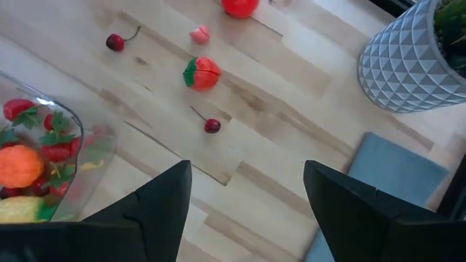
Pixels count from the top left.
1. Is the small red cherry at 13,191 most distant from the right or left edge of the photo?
Right.
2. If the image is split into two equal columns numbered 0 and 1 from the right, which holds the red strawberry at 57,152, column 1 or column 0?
Column 1.
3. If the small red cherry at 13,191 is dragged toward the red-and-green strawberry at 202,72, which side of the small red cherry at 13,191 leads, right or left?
Right.
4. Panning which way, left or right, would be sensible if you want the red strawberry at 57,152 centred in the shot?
Left.
